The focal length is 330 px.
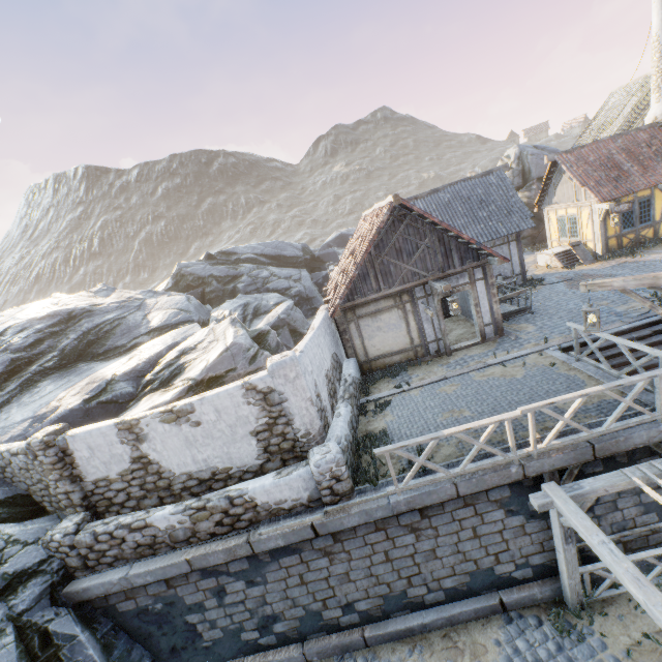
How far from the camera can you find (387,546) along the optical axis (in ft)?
24.1

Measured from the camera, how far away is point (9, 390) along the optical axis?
45.0ft

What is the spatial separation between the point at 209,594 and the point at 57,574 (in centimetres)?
343

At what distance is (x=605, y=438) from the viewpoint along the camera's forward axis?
22.2 ft

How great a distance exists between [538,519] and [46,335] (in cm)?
2131

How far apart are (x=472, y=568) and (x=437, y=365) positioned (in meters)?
6.19

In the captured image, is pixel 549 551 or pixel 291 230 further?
pixel 291 230

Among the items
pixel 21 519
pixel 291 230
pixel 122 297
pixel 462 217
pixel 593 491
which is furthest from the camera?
pixel 291 230

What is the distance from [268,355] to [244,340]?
108 centimetres

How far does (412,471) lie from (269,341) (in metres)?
9.28

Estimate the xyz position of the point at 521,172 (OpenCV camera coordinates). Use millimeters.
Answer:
(14288, -11887, 24781)

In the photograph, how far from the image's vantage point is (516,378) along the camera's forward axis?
9.73 metres

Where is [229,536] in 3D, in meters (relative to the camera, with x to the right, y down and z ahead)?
(-2.29, 4.62, 7.45)

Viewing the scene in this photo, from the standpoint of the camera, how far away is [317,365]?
9.24 m

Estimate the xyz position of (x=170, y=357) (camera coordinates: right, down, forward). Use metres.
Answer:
(-6.69, 1.10, 13.76)

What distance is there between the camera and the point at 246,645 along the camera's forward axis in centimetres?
770

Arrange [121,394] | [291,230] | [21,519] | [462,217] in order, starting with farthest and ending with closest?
[291,230], [462,217], [121,394], [21,519]

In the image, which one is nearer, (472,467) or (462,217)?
(472,467)

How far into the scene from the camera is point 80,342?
16828mm

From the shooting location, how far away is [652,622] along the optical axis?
6.45m

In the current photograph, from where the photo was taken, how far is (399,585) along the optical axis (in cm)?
745

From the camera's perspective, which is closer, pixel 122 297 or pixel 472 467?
pixel 472 467

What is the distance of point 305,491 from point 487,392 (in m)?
5.81
